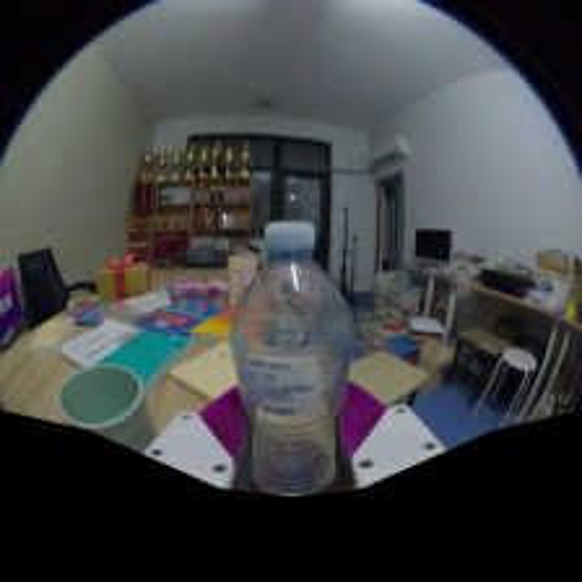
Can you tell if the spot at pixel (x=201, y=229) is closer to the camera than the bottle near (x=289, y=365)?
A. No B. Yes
A.
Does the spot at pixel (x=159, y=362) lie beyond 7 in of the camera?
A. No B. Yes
B.
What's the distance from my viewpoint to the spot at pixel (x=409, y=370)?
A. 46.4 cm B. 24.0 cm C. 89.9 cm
C.
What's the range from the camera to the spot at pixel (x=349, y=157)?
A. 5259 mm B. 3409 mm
B.
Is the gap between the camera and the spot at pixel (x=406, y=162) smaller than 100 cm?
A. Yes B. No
B.
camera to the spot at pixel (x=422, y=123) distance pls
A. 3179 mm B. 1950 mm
B.
